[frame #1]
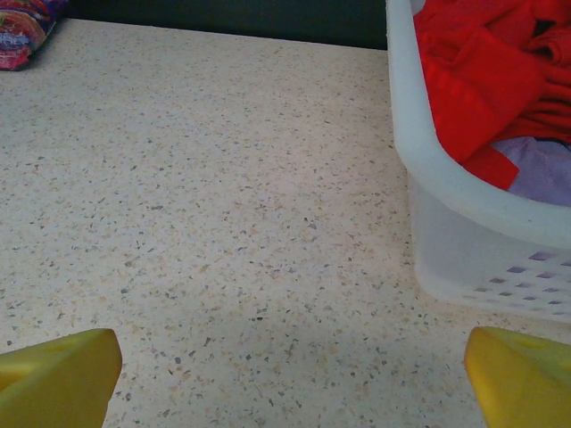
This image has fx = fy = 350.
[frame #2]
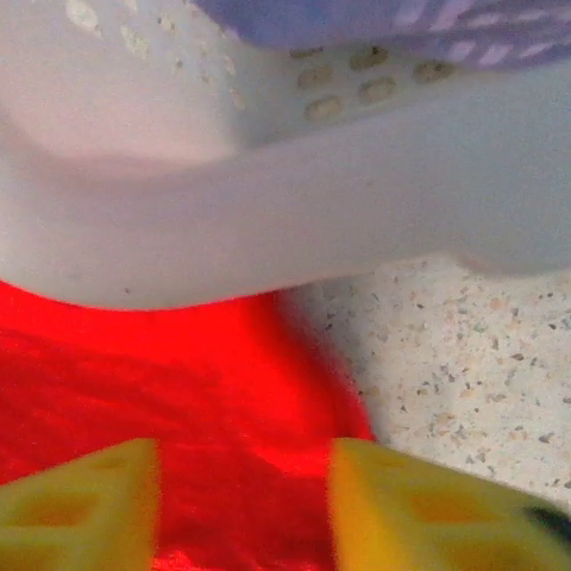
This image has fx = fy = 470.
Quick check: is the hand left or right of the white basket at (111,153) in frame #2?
Right.
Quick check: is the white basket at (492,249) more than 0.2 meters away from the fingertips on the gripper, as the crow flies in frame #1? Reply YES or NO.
NO.
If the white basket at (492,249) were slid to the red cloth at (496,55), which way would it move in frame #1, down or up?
Up.
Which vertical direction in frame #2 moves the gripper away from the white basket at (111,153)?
Down.
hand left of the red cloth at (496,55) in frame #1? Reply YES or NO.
YES.
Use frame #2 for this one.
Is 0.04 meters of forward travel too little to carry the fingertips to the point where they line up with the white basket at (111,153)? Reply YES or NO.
YES.
